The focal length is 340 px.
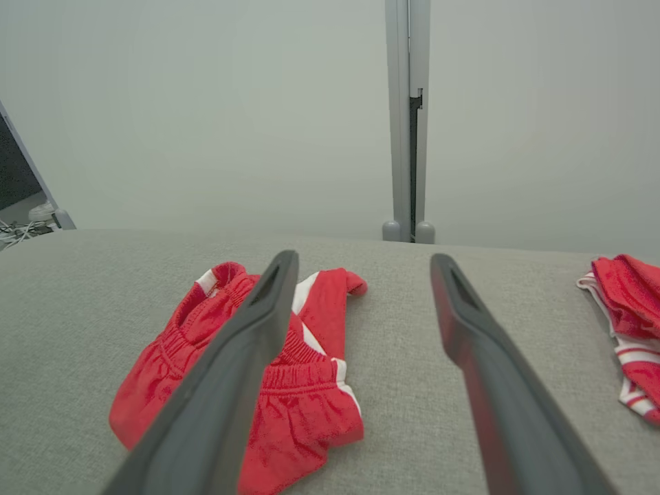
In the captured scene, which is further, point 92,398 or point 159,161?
point 159,161

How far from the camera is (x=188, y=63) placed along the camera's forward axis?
663mm

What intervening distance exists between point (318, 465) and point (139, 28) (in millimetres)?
800

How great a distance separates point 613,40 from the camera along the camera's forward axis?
0.417 metres

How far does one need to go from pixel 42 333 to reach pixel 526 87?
692 mm

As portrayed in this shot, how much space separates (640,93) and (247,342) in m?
0.652

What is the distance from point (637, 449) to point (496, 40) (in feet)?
1.751

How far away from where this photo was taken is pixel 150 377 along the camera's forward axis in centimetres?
21.8

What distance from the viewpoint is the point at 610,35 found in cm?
41.6

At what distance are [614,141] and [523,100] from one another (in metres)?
0.162

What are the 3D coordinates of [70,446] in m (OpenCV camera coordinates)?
(-0.175, 0.135, 0.239)

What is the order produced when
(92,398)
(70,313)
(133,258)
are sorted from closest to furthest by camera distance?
1. (92,398)
2. (70,313)
3. (133,258)

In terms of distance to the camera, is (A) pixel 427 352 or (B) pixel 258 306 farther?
(A) pixel 427 352

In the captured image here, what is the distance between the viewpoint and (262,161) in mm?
722

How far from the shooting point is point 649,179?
0.485 m

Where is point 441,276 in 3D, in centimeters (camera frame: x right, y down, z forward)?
(3.2, 0.8, 9.3)

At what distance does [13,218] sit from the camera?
1.661m

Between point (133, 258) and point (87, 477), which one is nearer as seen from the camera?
point (87, 477)

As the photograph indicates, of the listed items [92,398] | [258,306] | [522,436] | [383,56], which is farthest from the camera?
[383,56]

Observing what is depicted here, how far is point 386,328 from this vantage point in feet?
0.925

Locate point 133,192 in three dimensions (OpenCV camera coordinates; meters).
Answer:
(-0.497, -0.140, 0.902)

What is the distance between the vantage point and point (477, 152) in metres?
0.567

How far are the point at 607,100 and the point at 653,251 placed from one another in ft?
0.988
